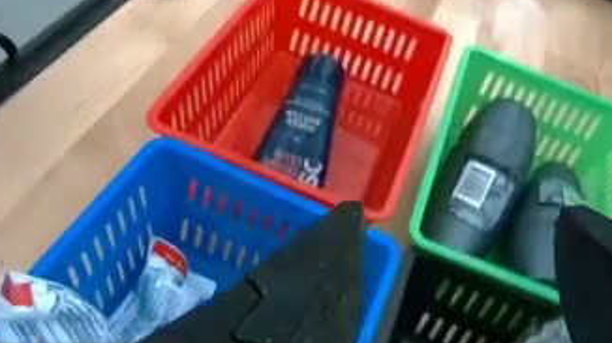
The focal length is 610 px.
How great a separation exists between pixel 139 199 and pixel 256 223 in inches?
1.90

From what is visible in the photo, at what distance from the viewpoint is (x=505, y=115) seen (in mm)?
332

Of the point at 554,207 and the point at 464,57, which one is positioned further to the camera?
the point at 464,57

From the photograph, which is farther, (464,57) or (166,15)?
(166,15)

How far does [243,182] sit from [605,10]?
0.426 meters

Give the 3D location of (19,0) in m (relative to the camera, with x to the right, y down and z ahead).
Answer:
(-0.684, -0.416, 1.548)

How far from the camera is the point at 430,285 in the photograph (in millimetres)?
262

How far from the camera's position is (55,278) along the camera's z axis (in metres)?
0.225

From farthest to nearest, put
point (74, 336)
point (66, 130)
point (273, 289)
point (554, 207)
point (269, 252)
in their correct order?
point (66, 130) > point (554, 207) > point (269, 252) > point (74, 336) > point (273, 289)

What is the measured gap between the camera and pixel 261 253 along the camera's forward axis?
0.281m

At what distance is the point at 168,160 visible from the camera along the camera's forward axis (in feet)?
0.866

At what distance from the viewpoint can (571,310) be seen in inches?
3.53

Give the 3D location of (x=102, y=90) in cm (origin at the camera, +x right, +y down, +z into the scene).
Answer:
(-11.0, -4.5, 35.0)

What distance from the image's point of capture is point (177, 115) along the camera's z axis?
0.292m

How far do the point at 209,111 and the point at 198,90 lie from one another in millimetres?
24

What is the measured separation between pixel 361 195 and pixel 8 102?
188 mm

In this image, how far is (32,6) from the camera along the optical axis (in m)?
1.541

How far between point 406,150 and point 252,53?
12.2cm

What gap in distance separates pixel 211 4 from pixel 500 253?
249 mm

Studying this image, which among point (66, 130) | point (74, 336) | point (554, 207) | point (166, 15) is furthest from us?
point (166, 15)

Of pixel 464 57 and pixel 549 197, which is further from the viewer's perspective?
pixel 464 57

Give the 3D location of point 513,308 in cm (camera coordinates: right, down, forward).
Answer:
(8.9, 5.9, 25.4)

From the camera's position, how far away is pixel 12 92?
0.339 meters
